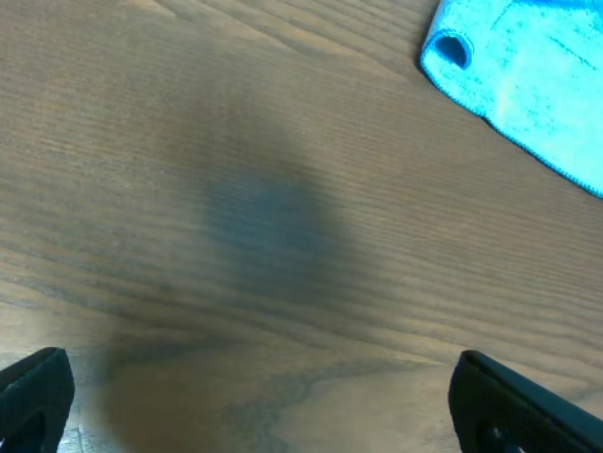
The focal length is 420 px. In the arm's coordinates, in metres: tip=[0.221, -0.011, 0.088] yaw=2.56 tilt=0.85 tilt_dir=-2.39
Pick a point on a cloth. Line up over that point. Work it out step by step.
Cloth: pixel (544, 59)
Spot straight below the gripper: (196, 375)
Error right in the picture ≈ 0.255 m
Error up in the picture ≈ 0.231 m
Picture right, in the arm's axes = (cos(yaw), sin(yaw)) = (cos(2.56), sin(2.56)) = (-0.836, 0.549)
Picture up, in the arm's axes = (-sin(yaw), cos(yaw)) = (-0.549, -0.836)
Move = error right × picture right + error up × picture up = 0.255 × (-0.836, 0.549) + 0.231 × (-0.549, -0.836) = (-0.340, -0.053) m
Goal = tip + move = (0.221, -0.011) + (-0.340, -0.053) = (-0.119, -0.064) m
Length of the move = √((-0.340)² + (-0.053)²) = 0.344 m
Lined up to begin with (within 0.02 m)? 0.344 ≥ 0.02, so no
